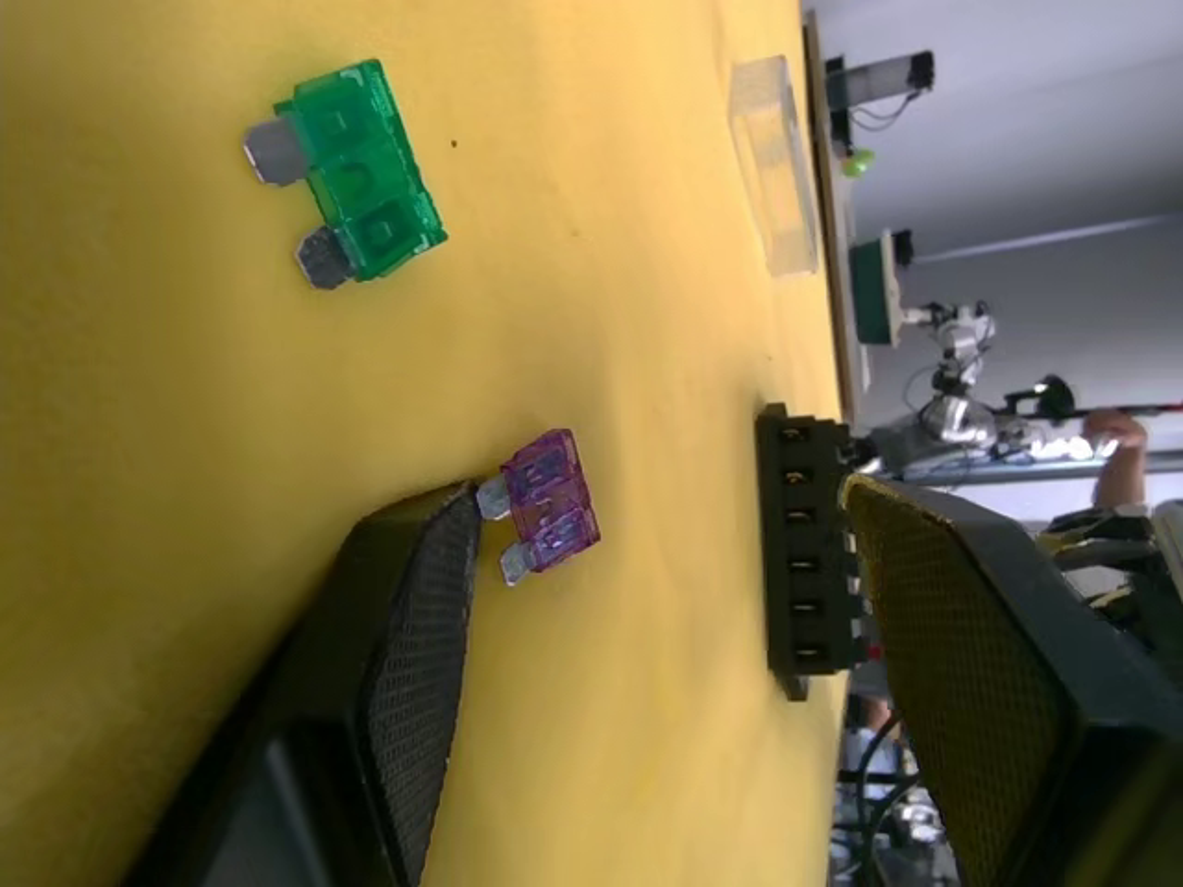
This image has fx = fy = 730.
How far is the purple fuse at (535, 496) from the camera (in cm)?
10.2
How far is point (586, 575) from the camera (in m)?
0.120
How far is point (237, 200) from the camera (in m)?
0.063
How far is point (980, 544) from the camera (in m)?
0.067
